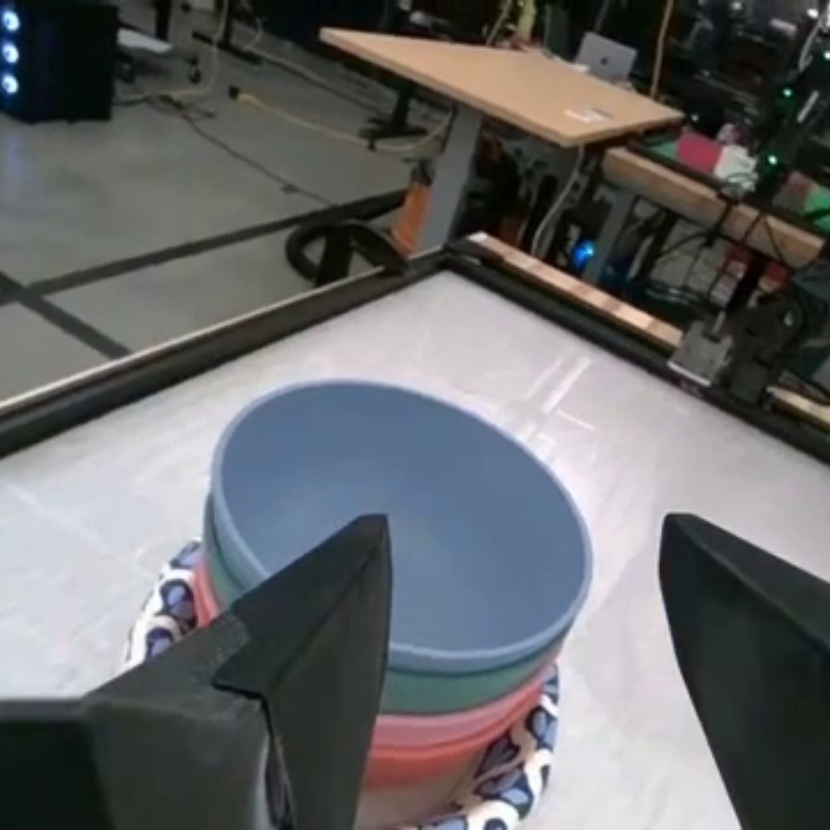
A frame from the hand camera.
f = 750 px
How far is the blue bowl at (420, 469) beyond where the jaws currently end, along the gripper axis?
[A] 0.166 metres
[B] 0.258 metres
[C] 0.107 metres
[A]
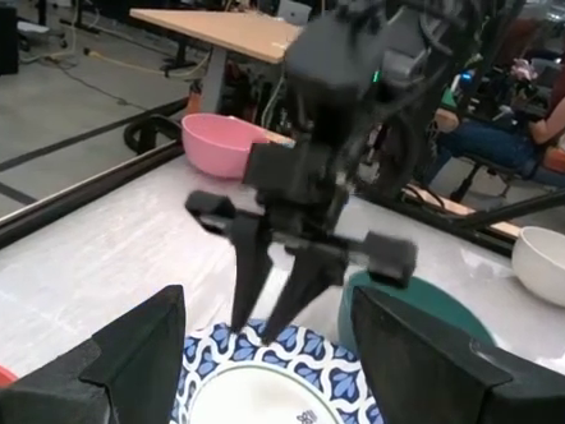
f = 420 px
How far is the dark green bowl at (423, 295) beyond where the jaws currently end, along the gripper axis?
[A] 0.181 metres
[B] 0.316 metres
[B]
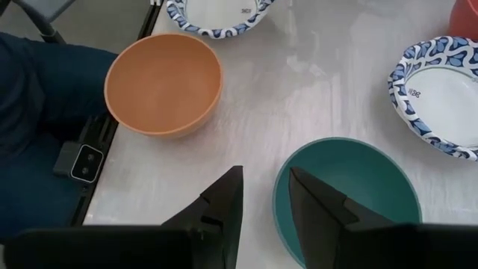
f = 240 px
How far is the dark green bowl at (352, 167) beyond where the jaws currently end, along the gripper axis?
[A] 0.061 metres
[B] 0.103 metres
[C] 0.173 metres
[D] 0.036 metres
[C]
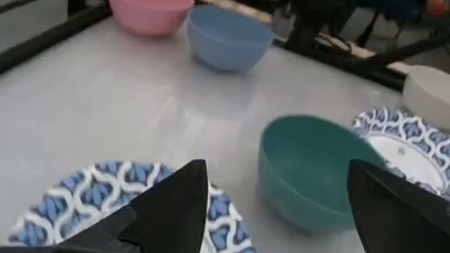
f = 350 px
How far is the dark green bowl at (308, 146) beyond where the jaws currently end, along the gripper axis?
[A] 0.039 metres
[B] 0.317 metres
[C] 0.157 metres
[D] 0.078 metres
[B]
